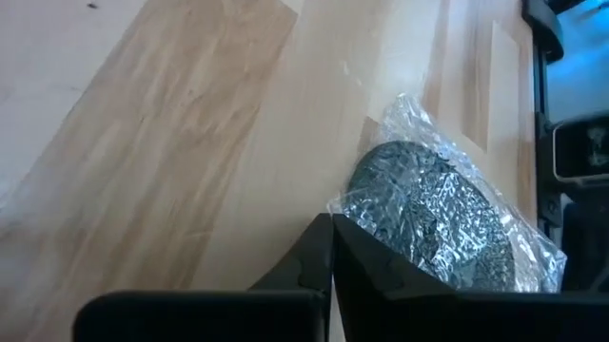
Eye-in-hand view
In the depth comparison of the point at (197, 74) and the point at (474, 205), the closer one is the point at (197, 74).
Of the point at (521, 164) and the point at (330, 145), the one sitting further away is the point at (521, 164).
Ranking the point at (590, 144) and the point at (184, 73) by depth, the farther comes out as the point at (590, 144).
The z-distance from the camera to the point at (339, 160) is 11.7 cm.
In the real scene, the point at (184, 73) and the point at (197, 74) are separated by 0.4 cm, point to point.
